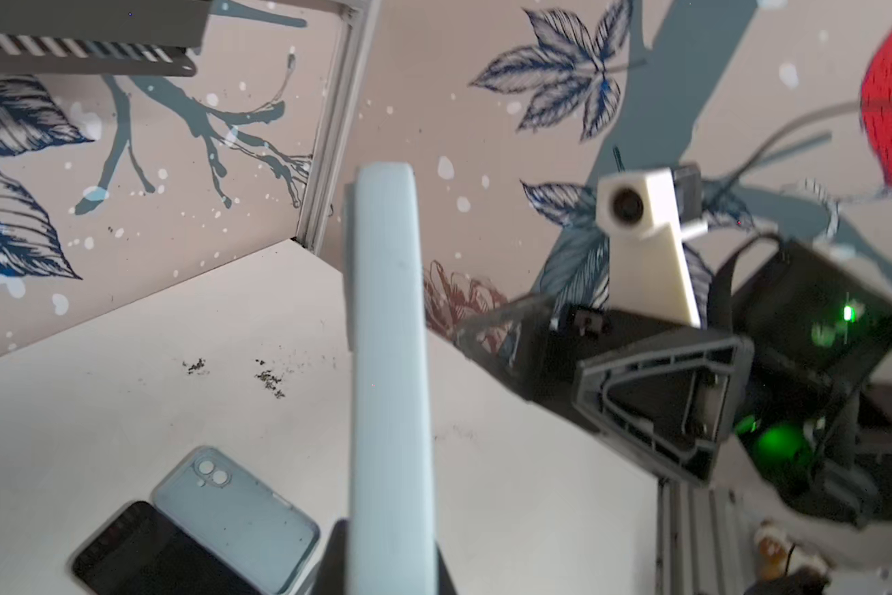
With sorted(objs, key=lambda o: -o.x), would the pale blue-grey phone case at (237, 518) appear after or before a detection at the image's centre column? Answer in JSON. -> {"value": "after"}
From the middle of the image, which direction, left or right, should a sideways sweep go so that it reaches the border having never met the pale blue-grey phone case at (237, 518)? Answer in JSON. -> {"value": "right"}
